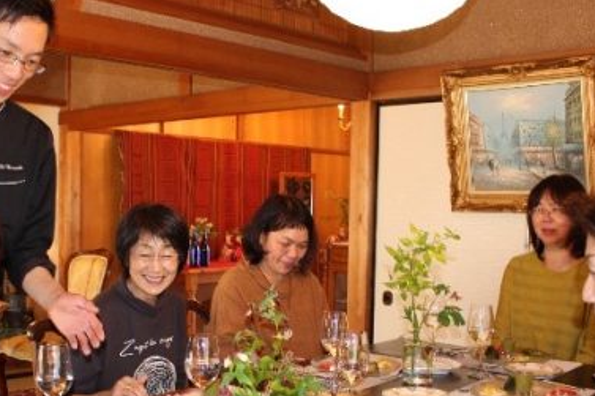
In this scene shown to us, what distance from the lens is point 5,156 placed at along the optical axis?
2.03 m

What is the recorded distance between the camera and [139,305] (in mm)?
2448

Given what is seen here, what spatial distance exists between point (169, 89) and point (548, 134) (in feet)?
10.0

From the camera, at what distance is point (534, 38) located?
3.65 meters

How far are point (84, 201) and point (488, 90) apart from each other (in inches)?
162

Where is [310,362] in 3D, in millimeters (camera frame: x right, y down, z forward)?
(43, 558, 2591)

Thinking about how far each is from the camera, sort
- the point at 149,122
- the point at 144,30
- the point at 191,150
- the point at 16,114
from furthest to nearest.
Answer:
the point at 191,150
the point at 149,122
the point at 144,30
the point at 16,114

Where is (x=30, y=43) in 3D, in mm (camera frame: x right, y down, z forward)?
(-643, -372, 1838)

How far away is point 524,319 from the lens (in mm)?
3305

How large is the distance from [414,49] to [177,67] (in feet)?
4.83

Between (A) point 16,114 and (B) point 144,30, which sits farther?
(B) point 144,30

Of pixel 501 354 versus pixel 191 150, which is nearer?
pixel 501 354

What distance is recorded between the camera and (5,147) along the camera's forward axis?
2.03 meters

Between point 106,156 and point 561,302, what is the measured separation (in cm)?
463

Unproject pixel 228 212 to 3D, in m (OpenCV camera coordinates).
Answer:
(-0.67, 0.14, 7.34)

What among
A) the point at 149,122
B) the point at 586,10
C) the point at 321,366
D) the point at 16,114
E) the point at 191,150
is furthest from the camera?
the point at 191,150

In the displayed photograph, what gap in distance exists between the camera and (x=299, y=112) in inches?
333

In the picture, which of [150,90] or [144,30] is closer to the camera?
[144,30]

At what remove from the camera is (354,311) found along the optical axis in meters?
4.26

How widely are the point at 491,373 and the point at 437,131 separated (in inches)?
66.4

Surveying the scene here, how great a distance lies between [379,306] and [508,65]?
144 centimetres

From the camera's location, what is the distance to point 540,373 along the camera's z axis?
8.46 ft

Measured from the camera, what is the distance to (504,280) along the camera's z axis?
342 centimetres
